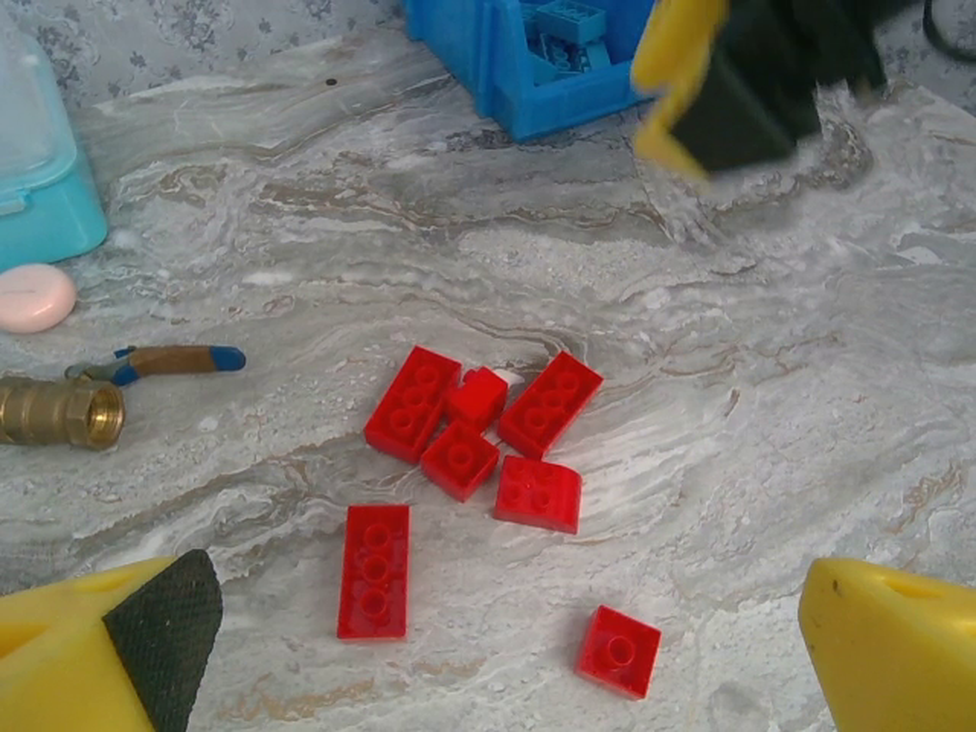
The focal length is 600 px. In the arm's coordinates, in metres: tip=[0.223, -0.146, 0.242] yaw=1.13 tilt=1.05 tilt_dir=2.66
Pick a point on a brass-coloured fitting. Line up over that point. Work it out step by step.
Brass-coloured fitting: pixel (60, 414)
Going straight down, the gripper lands at: (471, 716)
Error right in the picture ≈ -0.222 m
Error up in the picture ≈ 0.133 m
Picture right, in the arm's axes = (cos(yaw), sin(yaw)) = (cos(1.13), sin(1.13)) = (0.427, 0.904)
Picture up, in the arm's axes = (-sin(yaw), cos(yaw)) = (-0.904, 0.427)
Move = error right * picture right + error up * picture up = -0.222 * (0.427, 0.904) + 0.133 * (-0.904, 0.427) = (-0.215, -0.144) m
Target = tip + move = (0.223, -0.146) + (-0.215, -0.144) = (0.008, -0.290) m
Length of the move = sqrt((-0.215)^2 + (-0.144)^2) = 0.259 m
Lined up already (within 0.02 m)? 0.259 >= 0.02, so no
